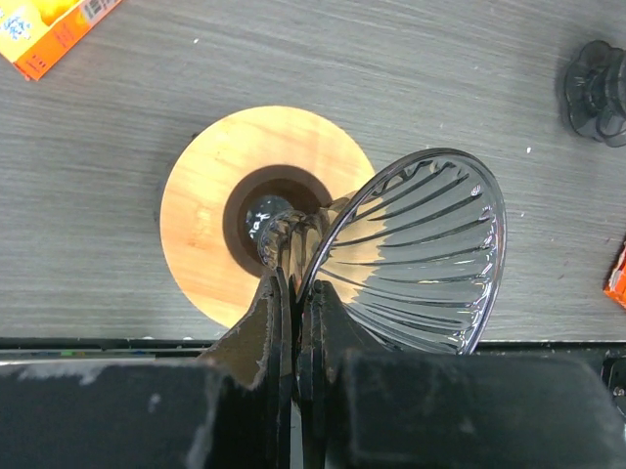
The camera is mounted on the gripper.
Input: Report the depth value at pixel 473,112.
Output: 380 mm
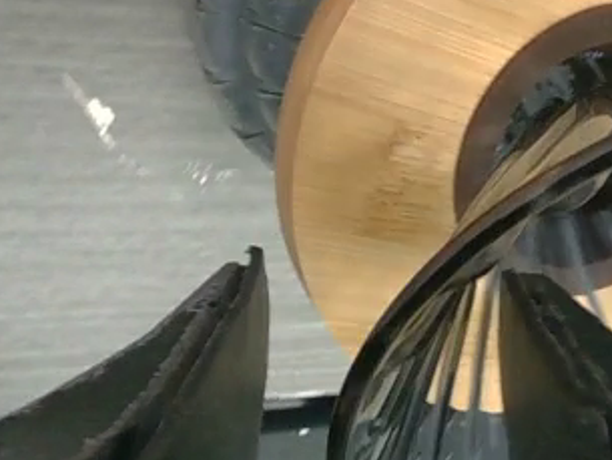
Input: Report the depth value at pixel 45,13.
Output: 223 mm
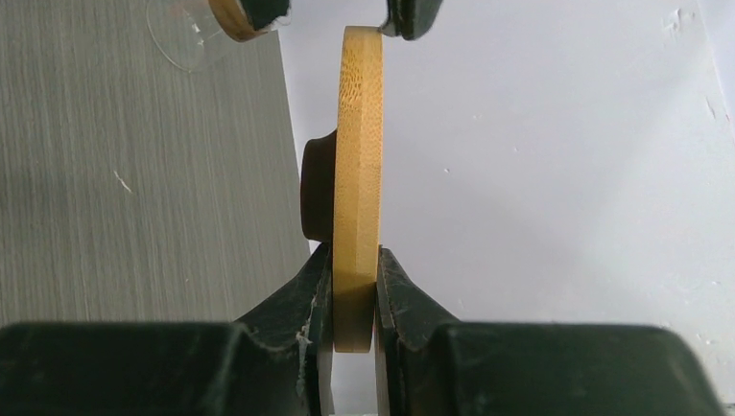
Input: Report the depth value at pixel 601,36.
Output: 565 mm
